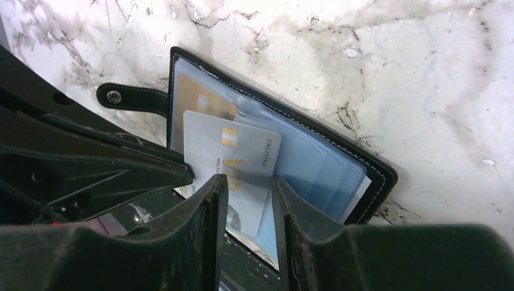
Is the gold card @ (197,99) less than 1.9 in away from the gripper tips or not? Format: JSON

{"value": false}

